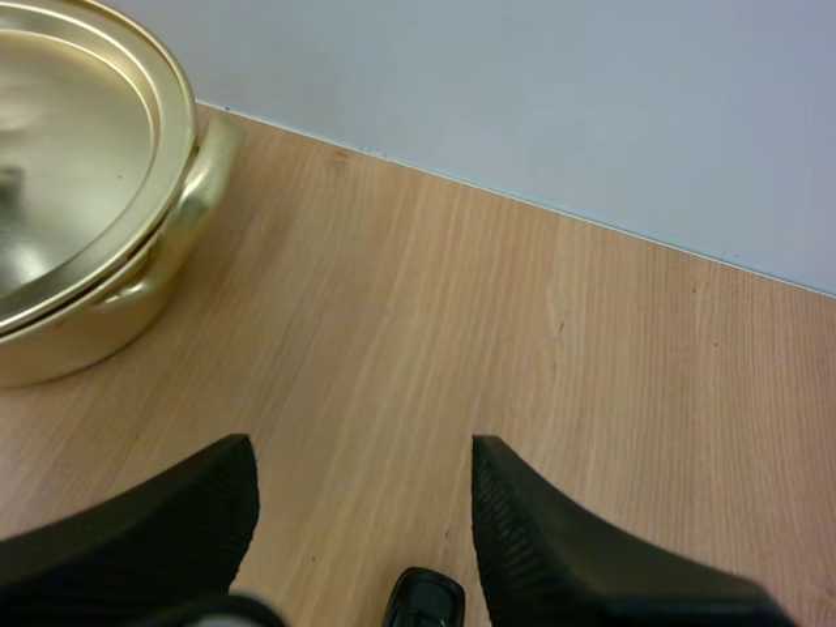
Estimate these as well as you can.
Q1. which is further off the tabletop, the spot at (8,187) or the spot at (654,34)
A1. the spot at (654,34)

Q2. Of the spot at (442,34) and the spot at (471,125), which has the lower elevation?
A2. the spot at (471,125)

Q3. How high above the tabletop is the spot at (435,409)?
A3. 0.000 metres

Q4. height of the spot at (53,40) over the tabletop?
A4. 0.071 metres

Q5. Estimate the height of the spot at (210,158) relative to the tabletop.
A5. 0.094 metres

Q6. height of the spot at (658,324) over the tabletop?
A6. 0.000 metres

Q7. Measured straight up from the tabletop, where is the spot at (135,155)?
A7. 0.070 metres

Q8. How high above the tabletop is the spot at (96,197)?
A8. 0.071 metres

